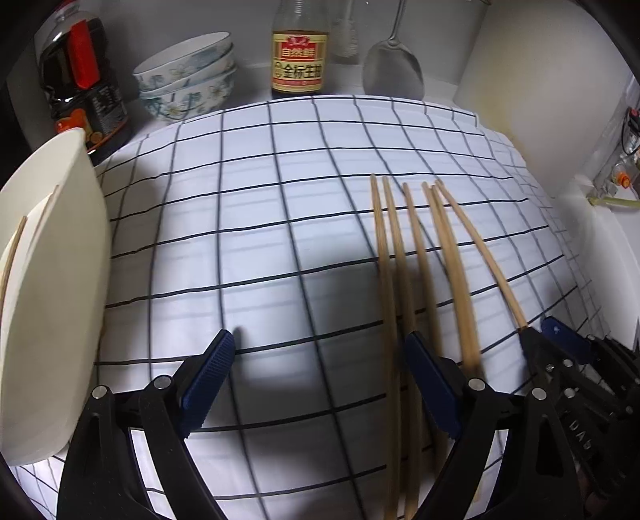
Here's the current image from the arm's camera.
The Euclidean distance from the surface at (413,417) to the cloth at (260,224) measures 14.8 centimeters.
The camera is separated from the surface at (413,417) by 10.5 centimeters.
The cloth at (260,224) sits 15.6 centimeters from the camera.
